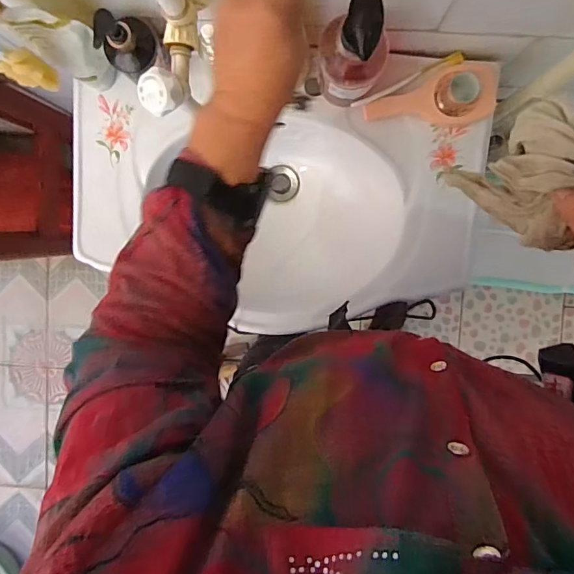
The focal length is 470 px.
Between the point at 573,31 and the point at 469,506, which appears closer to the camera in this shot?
the point at 469,506

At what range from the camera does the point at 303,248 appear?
2.583 ft

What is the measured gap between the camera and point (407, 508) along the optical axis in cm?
22.6

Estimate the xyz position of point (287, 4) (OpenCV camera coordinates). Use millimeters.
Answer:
(1, -200, 328)

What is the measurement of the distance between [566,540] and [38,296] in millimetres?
1579

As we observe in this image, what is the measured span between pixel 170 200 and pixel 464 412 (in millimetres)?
254

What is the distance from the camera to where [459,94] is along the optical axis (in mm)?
613

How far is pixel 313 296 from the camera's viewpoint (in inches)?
29.65

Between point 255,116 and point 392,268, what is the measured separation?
405 mm

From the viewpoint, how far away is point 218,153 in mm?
344

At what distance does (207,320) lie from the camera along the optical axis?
0.364m

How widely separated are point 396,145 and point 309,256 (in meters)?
0.225

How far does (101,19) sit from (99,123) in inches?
7.95

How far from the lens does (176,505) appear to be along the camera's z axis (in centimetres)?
22.4

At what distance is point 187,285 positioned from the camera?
348mm

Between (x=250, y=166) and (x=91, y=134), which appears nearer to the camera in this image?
(x=250, y=166)

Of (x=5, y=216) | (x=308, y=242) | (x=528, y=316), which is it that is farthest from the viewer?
(x=528, y=316)

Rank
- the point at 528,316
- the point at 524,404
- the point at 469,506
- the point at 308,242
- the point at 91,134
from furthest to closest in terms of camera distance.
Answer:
the point at 528,316 > the point at 308,242 > the point at 91,134 > the point at 524,404 > the point at 469,506

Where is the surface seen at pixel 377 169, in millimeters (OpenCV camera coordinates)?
(135, -174, 690)

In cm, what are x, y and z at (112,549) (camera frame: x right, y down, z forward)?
(-7.6, 11.3, 20.4)

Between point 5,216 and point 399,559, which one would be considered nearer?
point 399,559

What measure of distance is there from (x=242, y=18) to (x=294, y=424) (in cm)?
27.1

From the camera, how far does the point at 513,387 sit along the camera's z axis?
35.5 centimetres
